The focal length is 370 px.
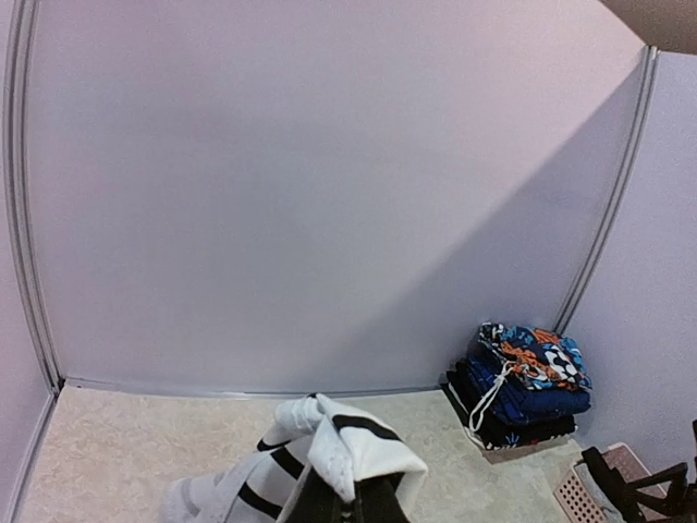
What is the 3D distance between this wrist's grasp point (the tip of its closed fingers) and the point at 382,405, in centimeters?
70.2

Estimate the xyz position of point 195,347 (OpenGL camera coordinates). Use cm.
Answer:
(-27.4, -16.6, -62.5)

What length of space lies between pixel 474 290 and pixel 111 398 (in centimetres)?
75.6

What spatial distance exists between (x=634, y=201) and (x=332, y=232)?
2.359 ft

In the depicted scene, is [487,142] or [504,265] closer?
[487,142]

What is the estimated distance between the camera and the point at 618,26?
548 millimetres

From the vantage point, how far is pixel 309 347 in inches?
27.03

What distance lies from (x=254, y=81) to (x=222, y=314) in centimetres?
38.2

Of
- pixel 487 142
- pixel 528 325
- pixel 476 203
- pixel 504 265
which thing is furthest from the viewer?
pixel 528 325

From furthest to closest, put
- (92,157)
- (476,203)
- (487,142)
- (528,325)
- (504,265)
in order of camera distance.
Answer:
(528,325)
(504,265)
(476,203)
(487,142)
(92,157)

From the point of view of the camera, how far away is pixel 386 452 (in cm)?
7.6

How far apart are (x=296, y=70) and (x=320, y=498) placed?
519 mm

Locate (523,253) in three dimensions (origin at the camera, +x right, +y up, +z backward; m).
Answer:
(0.380, 0.006, -0.732)

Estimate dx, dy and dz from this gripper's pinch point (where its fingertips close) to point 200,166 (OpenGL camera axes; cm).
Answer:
(-21.0, 18.3, -40.7)

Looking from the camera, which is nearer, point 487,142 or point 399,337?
point 487,142

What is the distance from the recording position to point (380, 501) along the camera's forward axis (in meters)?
0.064

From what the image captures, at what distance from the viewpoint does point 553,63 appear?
0.558 metres

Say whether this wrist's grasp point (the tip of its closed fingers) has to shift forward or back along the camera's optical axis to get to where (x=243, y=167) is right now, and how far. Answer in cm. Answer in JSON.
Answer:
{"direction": "forward", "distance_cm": 42.5}

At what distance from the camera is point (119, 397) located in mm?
582

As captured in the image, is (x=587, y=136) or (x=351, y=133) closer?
(x=351, y=133)

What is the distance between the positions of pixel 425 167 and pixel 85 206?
0.549 m

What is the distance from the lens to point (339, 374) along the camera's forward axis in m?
0.737

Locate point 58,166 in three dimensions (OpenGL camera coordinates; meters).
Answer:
(-0.434, 0.135, -0.432)

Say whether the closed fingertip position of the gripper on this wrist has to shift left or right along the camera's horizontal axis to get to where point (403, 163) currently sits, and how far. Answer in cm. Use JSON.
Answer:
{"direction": "right", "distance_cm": 9.2}

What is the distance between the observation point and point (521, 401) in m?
0.615

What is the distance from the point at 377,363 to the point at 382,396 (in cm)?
8.3

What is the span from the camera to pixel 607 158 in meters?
0.691
